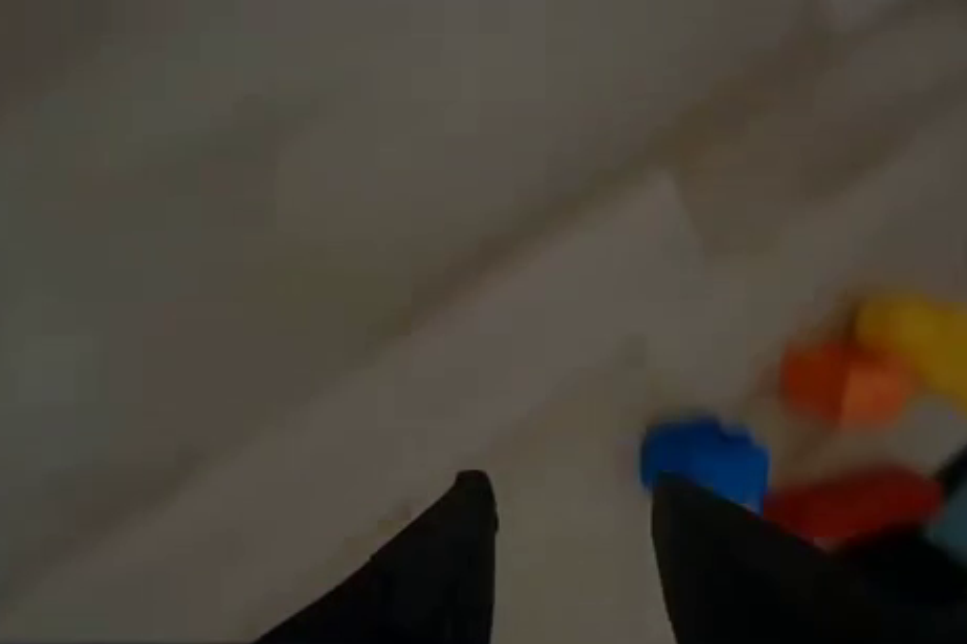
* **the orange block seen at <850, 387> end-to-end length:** 47 millimeters.
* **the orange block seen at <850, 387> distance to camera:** 240 millimeters.
